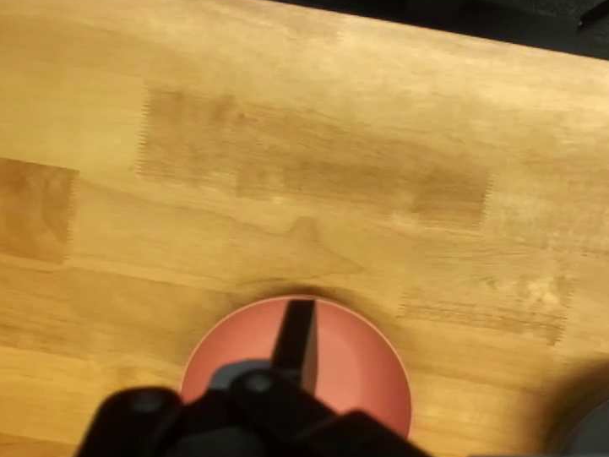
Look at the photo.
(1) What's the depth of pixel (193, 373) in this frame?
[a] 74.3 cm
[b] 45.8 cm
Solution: [b]
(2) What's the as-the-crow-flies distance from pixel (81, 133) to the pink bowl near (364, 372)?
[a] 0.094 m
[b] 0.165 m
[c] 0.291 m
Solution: [c]
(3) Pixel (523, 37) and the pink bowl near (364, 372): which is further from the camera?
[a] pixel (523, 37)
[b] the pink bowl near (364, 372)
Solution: [a]
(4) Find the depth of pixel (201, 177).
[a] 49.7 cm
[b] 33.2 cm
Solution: [a]
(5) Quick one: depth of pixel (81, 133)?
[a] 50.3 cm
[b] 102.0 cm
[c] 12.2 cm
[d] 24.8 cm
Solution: [a]
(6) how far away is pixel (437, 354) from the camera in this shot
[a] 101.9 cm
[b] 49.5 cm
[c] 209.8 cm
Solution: [b]
